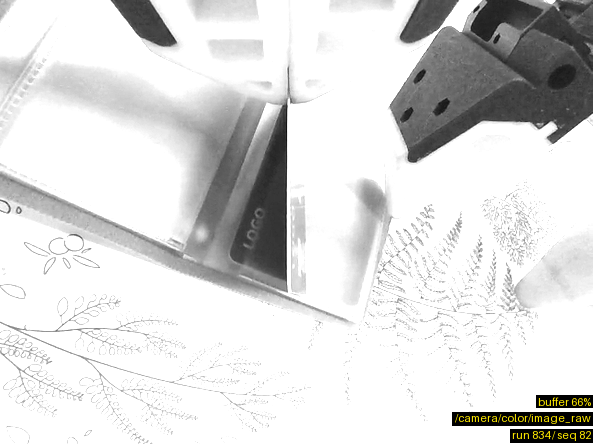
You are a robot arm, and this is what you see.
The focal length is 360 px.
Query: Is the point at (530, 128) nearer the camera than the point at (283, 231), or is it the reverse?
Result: the point at (530, 128)
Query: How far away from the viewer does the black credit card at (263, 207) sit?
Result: 0.126 meters
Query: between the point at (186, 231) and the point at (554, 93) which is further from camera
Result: the point at (186, 231)
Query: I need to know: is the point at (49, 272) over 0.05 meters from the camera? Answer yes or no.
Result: yes
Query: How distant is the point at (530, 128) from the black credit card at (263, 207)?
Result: 0.083 meters
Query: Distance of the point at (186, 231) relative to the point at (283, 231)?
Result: 0.033 meters
